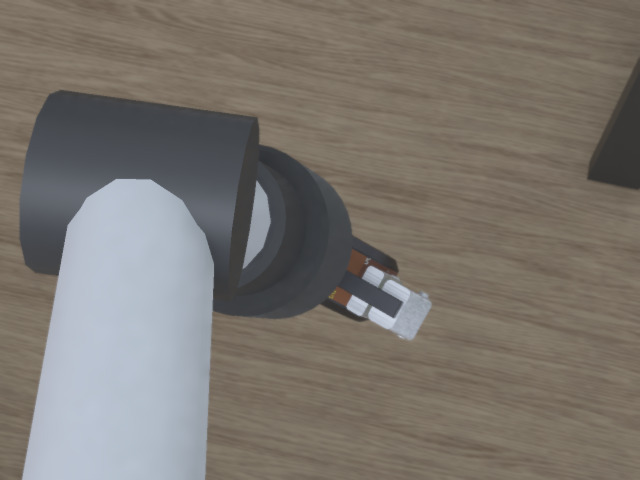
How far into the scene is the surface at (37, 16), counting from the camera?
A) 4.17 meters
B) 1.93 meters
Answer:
B)
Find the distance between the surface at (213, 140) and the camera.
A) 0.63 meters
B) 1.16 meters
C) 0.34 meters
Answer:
C)
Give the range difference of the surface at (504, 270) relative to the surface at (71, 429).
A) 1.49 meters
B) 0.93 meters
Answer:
A)
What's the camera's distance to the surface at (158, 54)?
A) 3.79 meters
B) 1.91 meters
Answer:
B)
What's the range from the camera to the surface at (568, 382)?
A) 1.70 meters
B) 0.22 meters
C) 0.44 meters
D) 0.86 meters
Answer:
A)
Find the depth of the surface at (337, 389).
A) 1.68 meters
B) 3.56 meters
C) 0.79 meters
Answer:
A)
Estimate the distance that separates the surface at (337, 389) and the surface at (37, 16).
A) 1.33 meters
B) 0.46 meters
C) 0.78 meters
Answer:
C)
